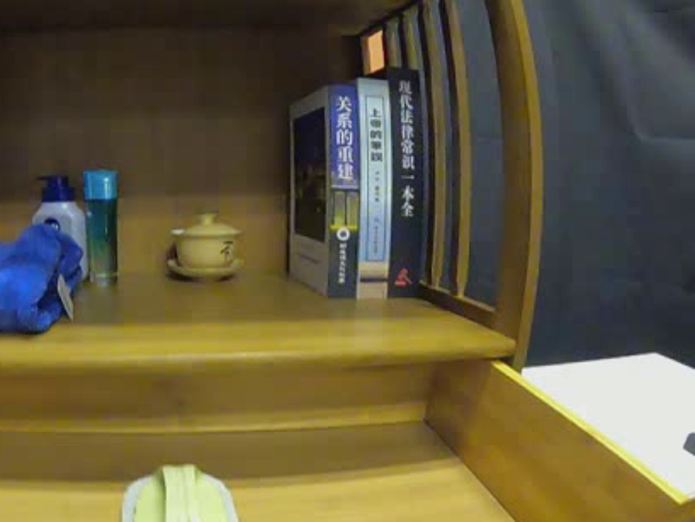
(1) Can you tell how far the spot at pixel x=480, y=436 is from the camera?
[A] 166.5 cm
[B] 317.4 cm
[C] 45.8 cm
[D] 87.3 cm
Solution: C
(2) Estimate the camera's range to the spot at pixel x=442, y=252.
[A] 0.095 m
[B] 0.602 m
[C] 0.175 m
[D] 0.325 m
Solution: B
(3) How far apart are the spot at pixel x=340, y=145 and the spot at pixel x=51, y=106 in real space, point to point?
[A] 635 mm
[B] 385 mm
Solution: B
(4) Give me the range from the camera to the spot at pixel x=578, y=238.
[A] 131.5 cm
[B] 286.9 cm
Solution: A
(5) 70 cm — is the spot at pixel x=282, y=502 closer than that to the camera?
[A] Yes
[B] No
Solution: A
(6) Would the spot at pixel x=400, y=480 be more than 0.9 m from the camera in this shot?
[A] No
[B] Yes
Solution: A
